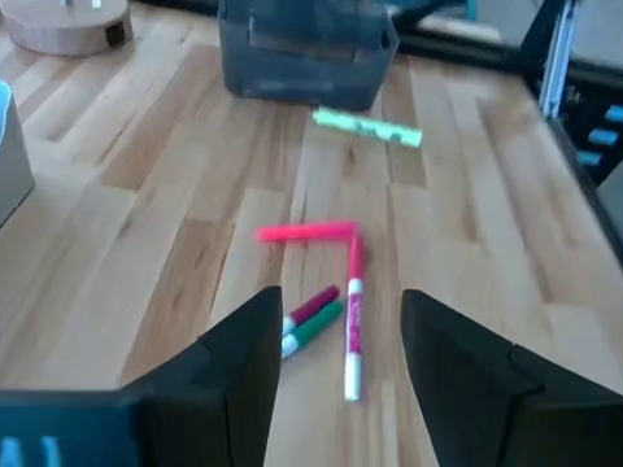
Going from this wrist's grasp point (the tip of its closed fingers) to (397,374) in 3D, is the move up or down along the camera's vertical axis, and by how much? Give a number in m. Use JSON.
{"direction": "down", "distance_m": 0.076}

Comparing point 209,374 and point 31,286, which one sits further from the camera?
point 31,286

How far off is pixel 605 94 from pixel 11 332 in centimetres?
80.1

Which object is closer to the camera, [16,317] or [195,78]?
[16,317]

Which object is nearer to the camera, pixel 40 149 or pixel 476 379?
pixel 476 379

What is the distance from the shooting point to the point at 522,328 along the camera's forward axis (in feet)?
1.074

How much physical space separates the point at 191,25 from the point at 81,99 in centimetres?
22.6

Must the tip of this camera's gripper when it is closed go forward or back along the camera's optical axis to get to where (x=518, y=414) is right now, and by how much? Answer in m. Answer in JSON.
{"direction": "back", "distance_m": 0.051}

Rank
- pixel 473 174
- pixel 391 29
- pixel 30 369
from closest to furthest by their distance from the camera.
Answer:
pixel 30 369 < pixel 473 174 < pixel 391 29

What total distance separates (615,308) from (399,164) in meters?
0.235

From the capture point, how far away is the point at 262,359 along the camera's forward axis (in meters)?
0.076

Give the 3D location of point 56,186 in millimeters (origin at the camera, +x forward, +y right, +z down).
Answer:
(352, -215, -40)

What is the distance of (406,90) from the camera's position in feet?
1.831

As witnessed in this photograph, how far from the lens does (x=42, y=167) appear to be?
1.191 feet

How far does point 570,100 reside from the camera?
0.658 m

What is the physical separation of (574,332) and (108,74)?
1.739 ft

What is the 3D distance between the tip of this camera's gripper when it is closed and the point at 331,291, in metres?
0.203

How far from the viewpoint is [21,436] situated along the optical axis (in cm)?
3.5

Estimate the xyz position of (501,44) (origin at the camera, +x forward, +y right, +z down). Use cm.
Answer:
(65.5, 29.8, -29.5)

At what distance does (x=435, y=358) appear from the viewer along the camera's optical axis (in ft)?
0.277

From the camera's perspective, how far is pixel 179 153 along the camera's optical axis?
1.323 ft

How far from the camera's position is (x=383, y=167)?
0.438m

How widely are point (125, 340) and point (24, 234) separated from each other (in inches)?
4.95

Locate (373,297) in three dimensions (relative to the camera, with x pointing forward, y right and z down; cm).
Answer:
(32.6, 4.8, 5.0)

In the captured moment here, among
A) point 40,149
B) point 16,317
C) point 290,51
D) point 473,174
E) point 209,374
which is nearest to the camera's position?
point 209,374

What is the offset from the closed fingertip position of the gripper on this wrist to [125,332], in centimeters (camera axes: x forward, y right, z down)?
(16.6, -13.3, 4.5)

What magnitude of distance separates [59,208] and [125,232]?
0.060 meters
